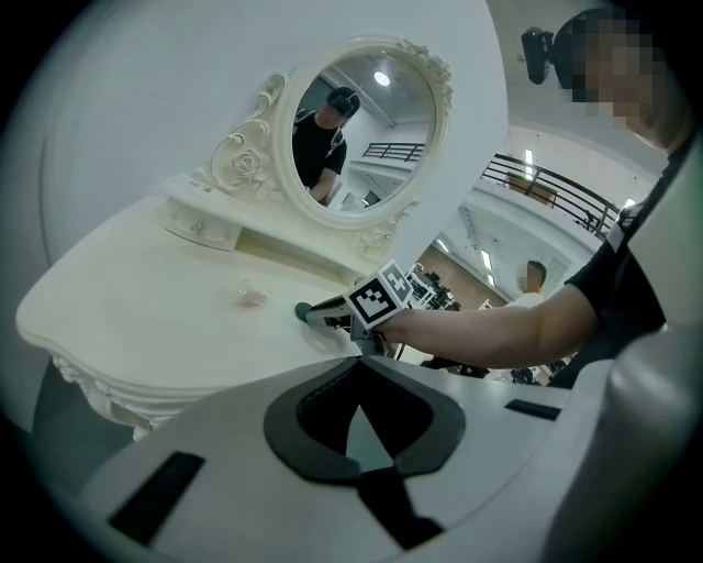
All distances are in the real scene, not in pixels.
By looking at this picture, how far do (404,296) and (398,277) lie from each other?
1.25 inches

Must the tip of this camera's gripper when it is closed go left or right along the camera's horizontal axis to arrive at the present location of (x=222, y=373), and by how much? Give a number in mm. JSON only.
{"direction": "left", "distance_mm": 166}

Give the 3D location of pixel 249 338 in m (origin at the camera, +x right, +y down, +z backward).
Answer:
(-0.154, 0.088, -0.221)

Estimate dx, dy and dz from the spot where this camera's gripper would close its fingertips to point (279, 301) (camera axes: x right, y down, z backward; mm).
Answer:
(-158, -7, -216)

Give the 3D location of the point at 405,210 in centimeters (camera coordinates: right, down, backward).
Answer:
(21.2, -27.3, -61.2)

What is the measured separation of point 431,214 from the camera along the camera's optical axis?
70.9 centimetres

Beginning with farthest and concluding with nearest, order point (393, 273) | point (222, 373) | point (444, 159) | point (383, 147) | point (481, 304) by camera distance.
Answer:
point (383, 147) → point (481, 304) → point (444, 159) → point (393, 273) → point (222, 373)

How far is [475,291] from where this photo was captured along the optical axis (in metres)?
3.588

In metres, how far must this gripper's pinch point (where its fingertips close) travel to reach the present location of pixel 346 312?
0.167

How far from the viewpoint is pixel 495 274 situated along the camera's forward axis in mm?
3291

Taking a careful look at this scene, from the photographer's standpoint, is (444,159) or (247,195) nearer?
(247,195)

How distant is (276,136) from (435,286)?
177.93 inches

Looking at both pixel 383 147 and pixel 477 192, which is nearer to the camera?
pixel 477 192

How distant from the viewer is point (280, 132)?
30.4cm

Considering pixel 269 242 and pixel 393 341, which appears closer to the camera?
pixel 393 341

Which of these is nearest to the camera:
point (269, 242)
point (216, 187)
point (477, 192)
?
point (216, 187)

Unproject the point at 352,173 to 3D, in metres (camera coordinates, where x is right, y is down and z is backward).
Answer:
(-0.003, -2.967, -4.167)

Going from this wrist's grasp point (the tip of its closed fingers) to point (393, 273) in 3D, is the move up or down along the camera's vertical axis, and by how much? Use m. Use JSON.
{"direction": "up", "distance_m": 0.063}

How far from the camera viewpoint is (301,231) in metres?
0.490

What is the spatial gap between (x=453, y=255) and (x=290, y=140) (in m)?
4.569

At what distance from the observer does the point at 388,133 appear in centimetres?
387.0

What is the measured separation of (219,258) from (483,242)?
4189 mm

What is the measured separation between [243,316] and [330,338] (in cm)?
17.2

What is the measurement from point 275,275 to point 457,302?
4.432 metres

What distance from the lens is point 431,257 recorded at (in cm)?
434.7

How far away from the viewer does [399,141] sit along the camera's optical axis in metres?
3.628

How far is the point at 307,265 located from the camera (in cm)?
54.1
